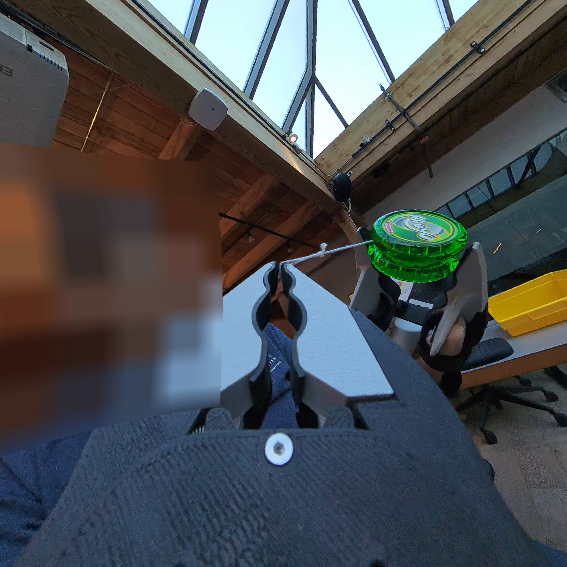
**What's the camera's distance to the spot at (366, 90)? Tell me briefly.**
Looking through the camera, the spot at (366, 90) is about 375.9 centimeters away.

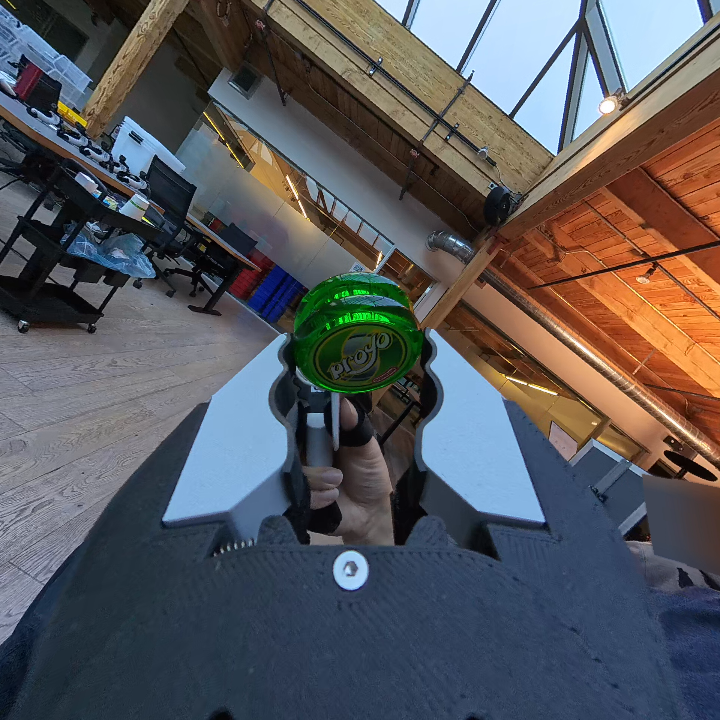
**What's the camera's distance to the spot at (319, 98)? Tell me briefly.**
Looking through the camera, the spot at (319, 98) is about 482.3 centimeters away.

